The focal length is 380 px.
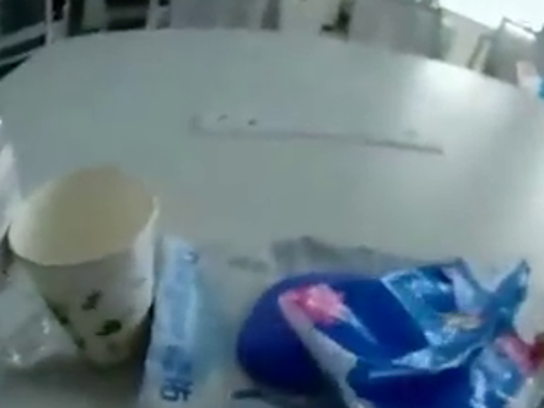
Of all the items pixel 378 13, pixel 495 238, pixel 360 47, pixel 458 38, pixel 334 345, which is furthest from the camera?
pixel 458 38

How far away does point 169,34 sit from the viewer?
0.788 meters

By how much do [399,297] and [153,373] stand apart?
11.8 cm

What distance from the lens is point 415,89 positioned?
2.099 ft

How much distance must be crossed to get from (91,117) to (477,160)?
18.95 inches

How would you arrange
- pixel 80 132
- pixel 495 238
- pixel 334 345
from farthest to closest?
pixel 80 132 → pixel 495 238 → pixel 334 345

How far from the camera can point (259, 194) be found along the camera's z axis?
0.309 meters

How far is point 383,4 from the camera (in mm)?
1334

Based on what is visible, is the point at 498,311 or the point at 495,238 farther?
the point at 495,238

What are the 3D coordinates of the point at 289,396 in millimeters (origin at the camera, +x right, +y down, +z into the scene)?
(5, 91, 165)

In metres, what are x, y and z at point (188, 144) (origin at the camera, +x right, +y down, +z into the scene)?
(-0.084, -0.060, 0.367)

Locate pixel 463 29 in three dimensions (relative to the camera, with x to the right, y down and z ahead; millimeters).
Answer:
(1732, -1874, 3190)

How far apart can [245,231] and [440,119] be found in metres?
0.402

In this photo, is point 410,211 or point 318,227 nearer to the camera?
point 318,227

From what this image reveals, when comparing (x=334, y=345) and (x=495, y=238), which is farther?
(x=495, y=238)

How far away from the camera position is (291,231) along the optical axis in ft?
0.901

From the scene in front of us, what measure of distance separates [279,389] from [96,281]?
0.099m

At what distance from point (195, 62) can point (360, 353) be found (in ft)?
1.901

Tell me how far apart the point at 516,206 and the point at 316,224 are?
243 millimetres

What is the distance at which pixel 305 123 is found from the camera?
43.2cm

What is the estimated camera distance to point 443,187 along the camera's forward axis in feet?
1.176

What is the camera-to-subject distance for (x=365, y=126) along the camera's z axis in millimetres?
450

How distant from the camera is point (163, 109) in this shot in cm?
43.6
